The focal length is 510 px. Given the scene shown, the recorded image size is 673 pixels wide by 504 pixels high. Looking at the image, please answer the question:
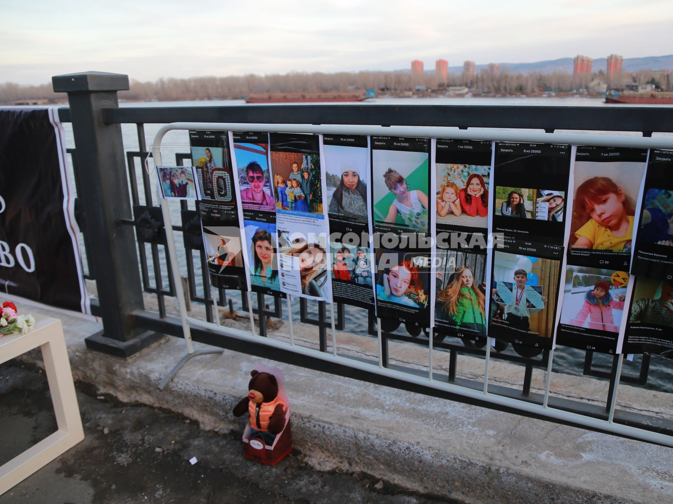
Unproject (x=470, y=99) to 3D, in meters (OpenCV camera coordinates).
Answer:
(0.76, -0.87, 2.88)

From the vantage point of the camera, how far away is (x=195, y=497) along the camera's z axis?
254cm

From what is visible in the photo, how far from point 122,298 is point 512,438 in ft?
8.42

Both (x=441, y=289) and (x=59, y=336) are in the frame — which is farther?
(x=59, y=336)

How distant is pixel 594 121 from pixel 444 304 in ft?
3.13

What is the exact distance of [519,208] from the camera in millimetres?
1958

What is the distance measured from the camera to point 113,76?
3.15 metres

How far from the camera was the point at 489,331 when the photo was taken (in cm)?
220

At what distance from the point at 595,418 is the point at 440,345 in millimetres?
735

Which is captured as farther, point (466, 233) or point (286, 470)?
point (286, 470)

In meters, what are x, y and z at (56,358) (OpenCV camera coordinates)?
(-1.53, 0.58, 2.84)

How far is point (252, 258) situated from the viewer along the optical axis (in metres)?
2.76

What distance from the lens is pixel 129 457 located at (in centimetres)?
286

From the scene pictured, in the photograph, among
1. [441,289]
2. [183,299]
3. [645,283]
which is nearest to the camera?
[645,283]

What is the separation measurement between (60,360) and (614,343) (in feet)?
9.08

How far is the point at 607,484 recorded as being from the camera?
6.95 feet

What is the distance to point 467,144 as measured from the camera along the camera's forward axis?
6.57 feet

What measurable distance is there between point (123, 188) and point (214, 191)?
92 cm

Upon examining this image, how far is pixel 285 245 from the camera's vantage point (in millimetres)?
2621

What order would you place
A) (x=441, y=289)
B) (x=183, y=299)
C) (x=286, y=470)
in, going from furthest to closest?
(x=183, y=299)
(x=286, y=470)
(x=441, y=289)

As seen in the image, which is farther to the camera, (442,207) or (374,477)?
(374,477)

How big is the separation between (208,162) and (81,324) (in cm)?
215

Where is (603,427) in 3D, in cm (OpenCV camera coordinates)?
(114, 75, 215)
